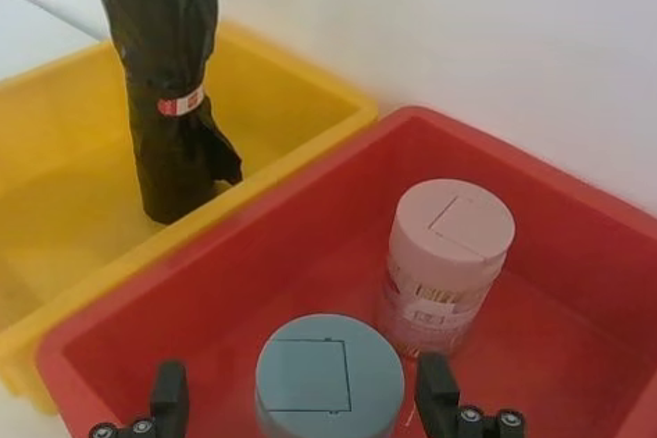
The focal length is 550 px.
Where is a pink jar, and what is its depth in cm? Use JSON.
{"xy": [449, 256], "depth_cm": 21.8}
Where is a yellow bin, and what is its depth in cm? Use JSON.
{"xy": [0, 159], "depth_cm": 33.9}
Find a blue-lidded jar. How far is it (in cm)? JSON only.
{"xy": [329, 388], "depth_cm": 17.4}
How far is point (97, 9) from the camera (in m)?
0.49
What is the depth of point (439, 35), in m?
0.29
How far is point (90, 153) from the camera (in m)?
0.38
